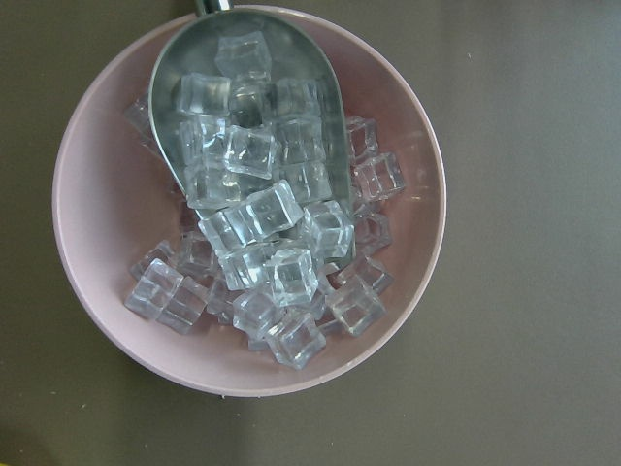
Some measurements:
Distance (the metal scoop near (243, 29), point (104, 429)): 284 mm
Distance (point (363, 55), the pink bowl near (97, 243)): 177 mm
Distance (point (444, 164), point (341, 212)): 128 mm
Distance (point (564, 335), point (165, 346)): 277 mm
